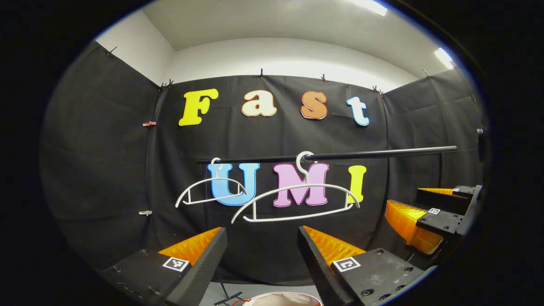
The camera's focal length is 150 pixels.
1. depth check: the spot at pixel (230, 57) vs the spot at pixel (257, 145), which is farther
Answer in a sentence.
Checking the spot at pixel (230, 57) against the spot at pixel (257, 145), the farther from the camera turns out to be the spot at pixel (230, 57).
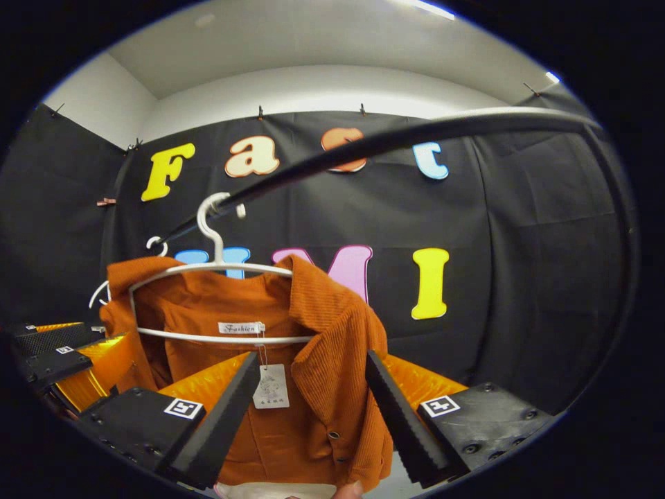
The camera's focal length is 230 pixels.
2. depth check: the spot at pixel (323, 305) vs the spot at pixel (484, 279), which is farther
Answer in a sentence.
Checking the spot at pixel (323, 305) against the spot at pixel (484, 279), the farther from the camera turns out to be the spot at pixel (484, 279).
